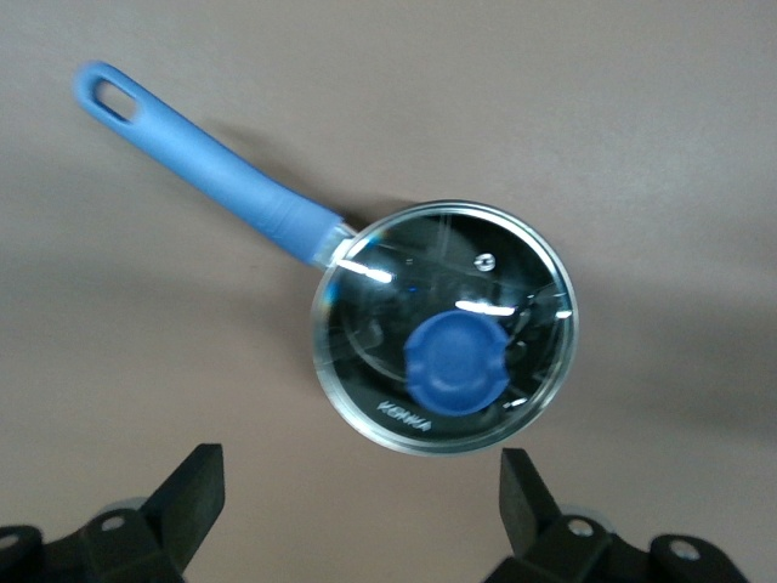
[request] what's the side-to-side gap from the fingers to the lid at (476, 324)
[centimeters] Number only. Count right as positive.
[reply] 5.5
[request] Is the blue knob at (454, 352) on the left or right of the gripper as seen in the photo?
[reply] right
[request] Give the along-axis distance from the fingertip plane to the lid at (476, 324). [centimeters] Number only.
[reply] 9.3
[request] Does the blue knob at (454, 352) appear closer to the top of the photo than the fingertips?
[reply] yes
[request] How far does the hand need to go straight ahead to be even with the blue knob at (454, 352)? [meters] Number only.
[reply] 0.094
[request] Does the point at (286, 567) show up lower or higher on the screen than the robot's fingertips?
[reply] lower
